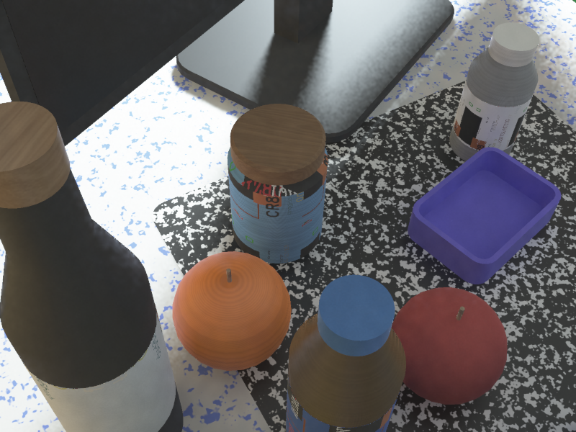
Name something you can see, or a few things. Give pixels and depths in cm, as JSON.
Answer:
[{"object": "bottle", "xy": [75, 292], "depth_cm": 25.0}]

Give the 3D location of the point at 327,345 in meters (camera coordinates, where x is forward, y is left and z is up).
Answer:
(0.281, -0.016, -0.052)

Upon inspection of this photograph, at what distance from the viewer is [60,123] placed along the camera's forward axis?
1.213ft

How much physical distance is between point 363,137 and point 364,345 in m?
0.29

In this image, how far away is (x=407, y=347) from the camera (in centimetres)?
37.3

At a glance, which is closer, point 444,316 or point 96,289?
point 96,289

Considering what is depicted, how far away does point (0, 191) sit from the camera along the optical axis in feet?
0.68

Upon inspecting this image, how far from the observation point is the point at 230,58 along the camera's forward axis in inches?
22.66

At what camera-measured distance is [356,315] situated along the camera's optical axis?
271mm

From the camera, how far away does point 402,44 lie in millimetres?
591

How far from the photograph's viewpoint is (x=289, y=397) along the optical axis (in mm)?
324

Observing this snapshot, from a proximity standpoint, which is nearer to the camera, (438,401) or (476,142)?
(438,401)

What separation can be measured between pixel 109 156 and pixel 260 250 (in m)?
0.15

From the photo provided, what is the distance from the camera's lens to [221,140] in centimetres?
53.1

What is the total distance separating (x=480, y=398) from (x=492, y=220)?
13.3 cm

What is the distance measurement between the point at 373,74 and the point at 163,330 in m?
0.27

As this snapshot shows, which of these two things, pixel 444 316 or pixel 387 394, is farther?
pixel 444 316

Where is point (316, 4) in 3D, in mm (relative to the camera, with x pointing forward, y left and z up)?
(585, -24, 178)
